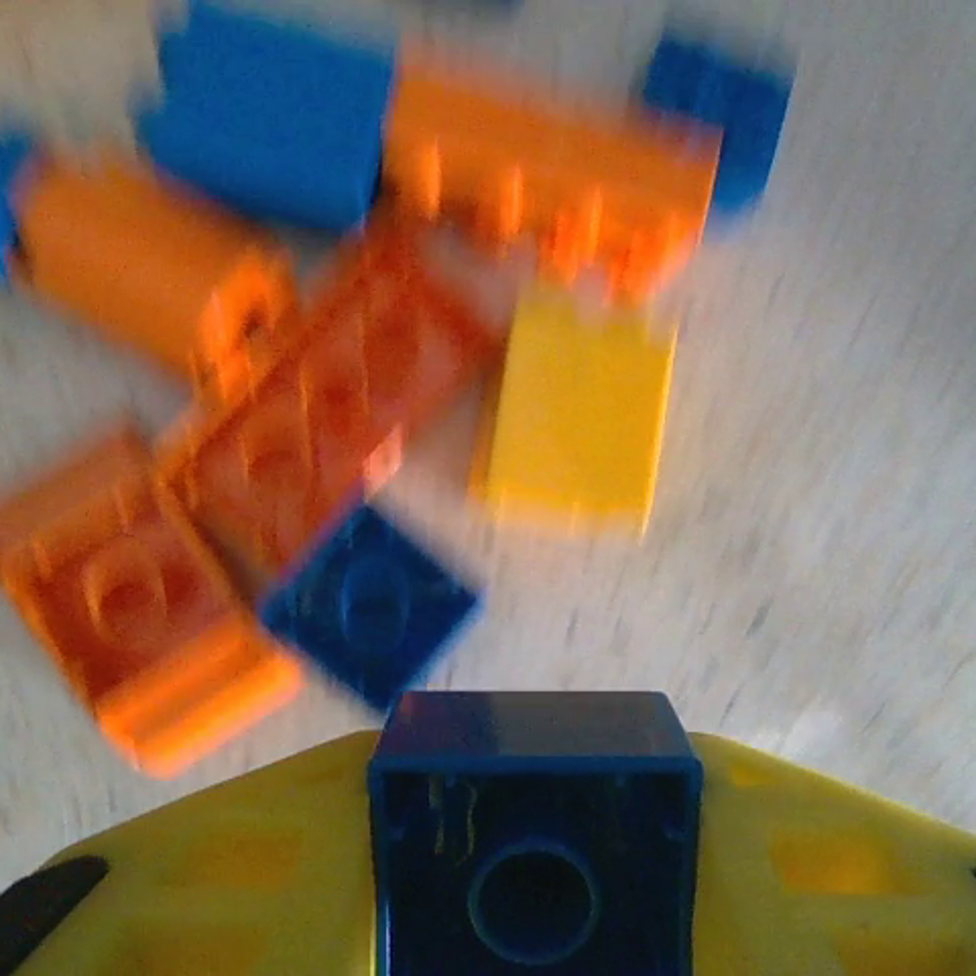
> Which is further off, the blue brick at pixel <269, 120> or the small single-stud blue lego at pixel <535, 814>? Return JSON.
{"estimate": "blue brick"}
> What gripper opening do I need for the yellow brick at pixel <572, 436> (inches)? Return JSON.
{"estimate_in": 1.3}
